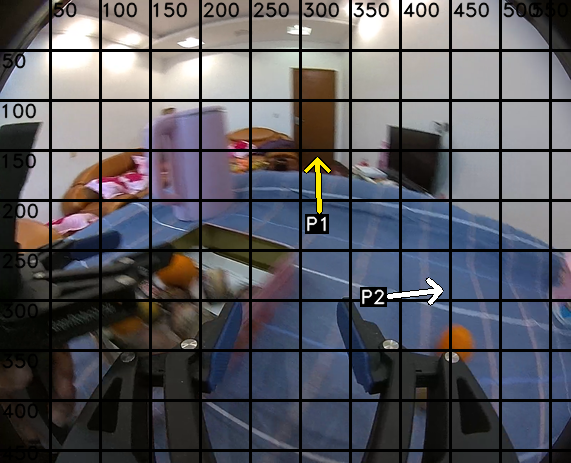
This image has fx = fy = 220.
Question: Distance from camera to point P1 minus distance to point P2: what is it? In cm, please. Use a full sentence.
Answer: Compared with point P2, point P1 is farther from the lens by 390.6 cm.

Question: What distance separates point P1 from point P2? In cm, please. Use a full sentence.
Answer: Measured in 3D, the distance from point P1 to point P2 is 430.8 cm.

